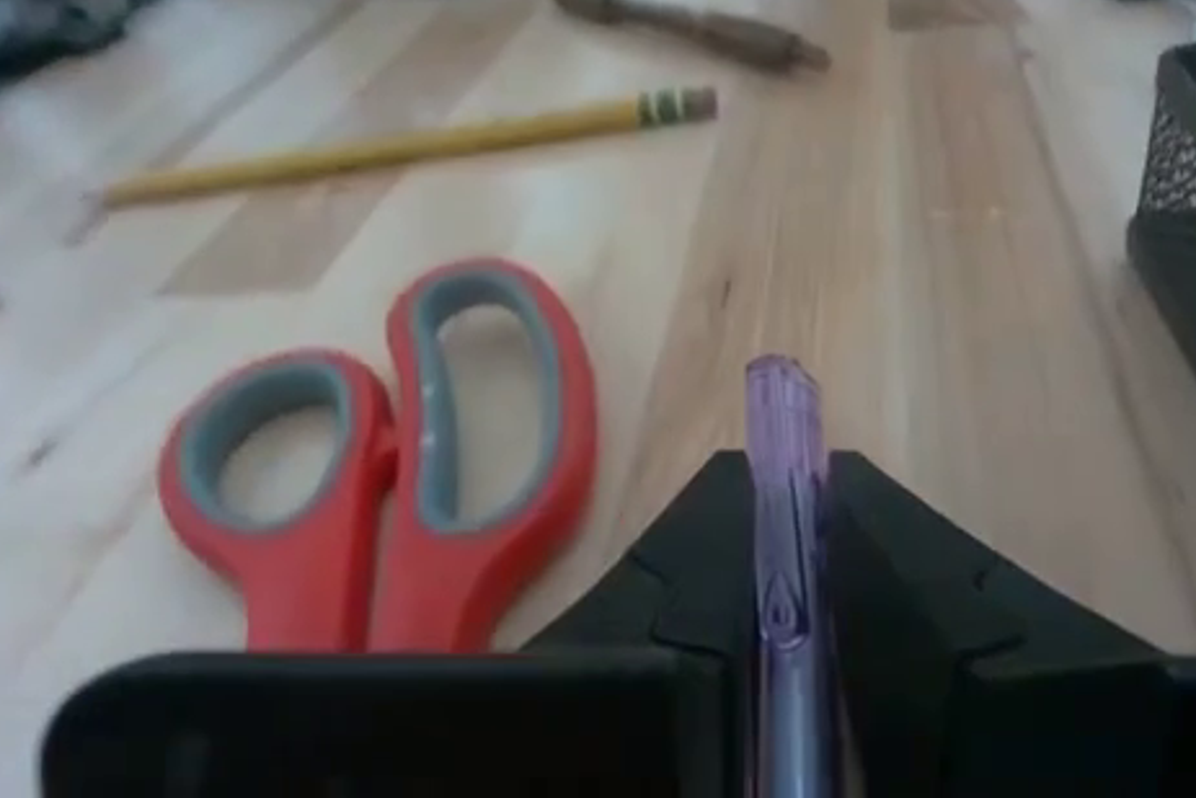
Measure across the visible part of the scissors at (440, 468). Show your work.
True size ≈ 5.5 cm
Edge pixels: (226, 577), (593, 391)
Size in pixels = √((593 − 226)² + (577 − 391)²) = 411 px
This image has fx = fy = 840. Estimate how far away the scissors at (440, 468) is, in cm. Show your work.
Depth = focal length × true size ÷ size in pixels = 840 × 5.5 ÷ 411 = 11.2 cm
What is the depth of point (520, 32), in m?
0.271
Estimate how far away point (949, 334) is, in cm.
13.2
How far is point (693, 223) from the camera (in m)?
0.170
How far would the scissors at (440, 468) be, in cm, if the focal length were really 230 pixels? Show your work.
Depth = focal length × true size ÷ size in pixels = 230 × 5.5 ÷ 411 = 3.1 cm
